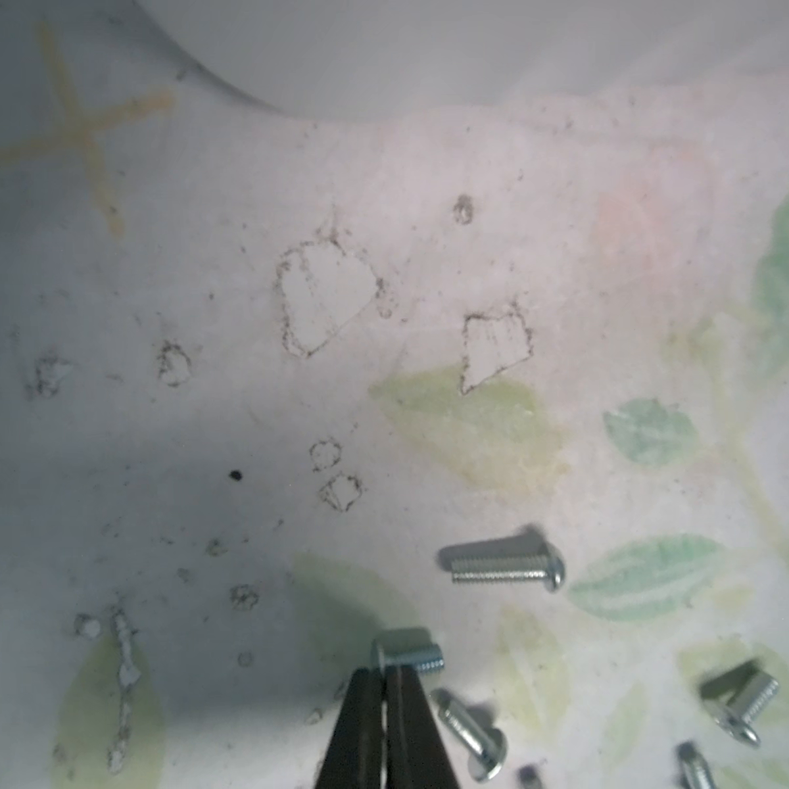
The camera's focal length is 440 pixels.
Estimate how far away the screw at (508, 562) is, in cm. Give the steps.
Real size ≈ 2.3 cm
Opposite edges: (457, 558), (564, 568)
Apparent size = √((564 - 457)² + (568 - 558)²) = 107 px
Depth = focal length · real size / apparent size = 440 · 2.3 / 107 = 9.5 cm
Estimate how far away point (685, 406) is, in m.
0.10
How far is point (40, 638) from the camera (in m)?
0.10
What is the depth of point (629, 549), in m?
0.10
